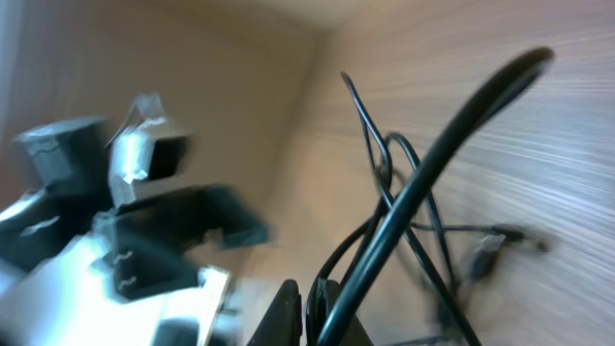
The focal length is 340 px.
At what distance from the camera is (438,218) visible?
0.812ft

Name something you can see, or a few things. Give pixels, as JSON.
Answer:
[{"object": "cables", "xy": [420, 189]}]

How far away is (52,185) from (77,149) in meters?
0.044

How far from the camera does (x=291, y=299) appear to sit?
3.07 inches

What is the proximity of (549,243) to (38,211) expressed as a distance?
399 millimetres

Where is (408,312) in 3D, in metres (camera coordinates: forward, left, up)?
(0.257, -0.078, -0.108)

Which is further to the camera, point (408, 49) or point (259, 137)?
point (259, 137)

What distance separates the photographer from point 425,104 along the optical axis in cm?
31.9

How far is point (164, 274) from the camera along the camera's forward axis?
24.1 centimetres

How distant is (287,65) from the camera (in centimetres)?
93.7

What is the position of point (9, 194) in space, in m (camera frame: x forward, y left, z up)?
(0.905, 0.800, -0.058)

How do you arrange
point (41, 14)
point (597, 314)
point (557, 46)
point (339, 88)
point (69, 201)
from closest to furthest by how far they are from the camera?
point (597, 314), point (557, 46), point (69, 201), point (339, 88), point (41, 14)

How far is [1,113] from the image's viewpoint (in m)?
0.850

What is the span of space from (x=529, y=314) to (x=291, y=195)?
1.811ft

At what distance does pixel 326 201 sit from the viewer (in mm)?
501

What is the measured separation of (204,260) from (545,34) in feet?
3.334

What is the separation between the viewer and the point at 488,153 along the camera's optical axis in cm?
22.7

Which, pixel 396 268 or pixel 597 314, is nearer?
pixel 597 314
